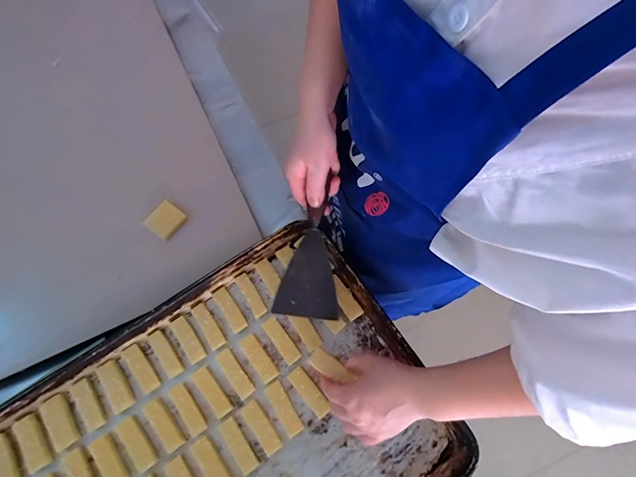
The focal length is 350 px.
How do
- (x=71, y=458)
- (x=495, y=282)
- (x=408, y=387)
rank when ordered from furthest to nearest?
(x=71, y=458), (x=408, y=387), (x=495, y=282)

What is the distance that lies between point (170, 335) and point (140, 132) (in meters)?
0.857

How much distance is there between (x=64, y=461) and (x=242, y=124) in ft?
1.904

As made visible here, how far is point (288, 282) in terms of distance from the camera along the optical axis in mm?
479

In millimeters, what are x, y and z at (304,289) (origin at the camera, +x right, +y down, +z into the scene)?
(-19, 71, 483)

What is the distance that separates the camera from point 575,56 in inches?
5.47

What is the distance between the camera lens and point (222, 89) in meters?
0.689

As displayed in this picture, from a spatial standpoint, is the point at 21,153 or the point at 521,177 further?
the point at 21,153

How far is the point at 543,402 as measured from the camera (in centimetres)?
29.9

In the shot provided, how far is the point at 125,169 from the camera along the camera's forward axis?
1.154 m

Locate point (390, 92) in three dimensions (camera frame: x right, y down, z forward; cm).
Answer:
(4.6, -9.4, 22.5)

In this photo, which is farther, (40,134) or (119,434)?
(40,134)

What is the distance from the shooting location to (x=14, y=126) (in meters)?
0.891

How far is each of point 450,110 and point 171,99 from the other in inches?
47.79

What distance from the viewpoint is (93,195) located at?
1135 millimetres

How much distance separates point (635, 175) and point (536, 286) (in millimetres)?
92

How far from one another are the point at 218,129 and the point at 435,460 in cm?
62.9

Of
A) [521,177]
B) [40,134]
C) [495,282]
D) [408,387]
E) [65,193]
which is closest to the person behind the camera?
[521,177]

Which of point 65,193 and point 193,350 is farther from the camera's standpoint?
point 65,193

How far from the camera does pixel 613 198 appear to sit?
0.534 ft

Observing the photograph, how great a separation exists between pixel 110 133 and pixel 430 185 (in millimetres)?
1138

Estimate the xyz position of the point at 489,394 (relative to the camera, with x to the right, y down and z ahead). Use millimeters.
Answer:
(174, 159, 355)

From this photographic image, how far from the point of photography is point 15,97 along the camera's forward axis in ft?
2.788
